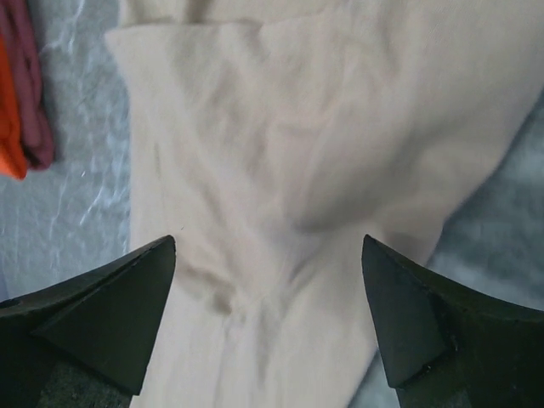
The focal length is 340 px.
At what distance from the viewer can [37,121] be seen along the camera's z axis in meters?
0.334

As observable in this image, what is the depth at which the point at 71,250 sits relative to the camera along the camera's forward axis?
1.319 feet

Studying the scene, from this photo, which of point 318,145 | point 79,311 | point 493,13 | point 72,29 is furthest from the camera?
point 72,29

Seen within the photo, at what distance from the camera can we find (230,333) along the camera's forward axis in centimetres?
26.2

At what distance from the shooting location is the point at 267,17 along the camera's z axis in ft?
0.569

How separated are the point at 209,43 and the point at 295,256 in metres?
0.138

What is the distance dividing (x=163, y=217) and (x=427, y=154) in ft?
0.678

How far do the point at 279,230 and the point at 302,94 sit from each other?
3.21 inches

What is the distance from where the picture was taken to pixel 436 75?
5.38 inches

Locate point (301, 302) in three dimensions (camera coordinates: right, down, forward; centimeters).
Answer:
(1.4, 6.3, 21.2)

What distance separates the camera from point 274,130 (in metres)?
0.189

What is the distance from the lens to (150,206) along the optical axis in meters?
0.281

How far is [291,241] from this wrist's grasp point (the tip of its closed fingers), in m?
0.056

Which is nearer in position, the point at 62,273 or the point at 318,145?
the point at 318,145

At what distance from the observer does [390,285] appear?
0.355 ft

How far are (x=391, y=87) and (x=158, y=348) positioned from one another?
12.90 inches

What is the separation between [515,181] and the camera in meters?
0.131

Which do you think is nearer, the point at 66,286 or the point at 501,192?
the point at 66,286

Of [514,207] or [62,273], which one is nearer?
[514,207]

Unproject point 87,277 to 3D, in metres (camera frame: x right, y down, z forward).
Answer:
(-0.055, 0.022, 0.095)

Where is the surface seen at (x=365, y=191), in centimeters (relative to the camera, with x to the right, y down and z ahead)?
(4.4, -0.5, 16.8)

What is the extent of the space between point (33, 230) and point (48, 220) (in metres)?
0.069

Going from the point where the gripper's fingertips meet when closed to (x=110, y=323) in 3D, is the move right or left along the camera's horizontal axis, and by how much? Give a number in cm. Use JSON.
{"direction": "left", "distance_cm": 4.1}

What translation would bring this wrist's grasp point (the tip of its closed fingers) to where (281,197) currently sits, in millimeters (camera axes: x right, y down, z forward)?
(7, -21, 50)

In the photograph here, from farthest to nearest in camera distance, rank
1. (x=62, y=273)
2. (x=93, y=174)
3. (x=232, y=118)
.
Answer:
1. (x=62, y=273)
2. (x=93, y=174)
3. (x=232, y=118)

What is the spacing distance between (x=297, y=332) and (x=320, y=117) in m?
0.139

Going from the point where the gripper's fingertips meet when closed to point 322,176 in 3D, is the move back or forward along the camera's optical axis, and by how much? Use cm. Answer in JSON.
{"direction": "forward", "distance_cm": 3.0}
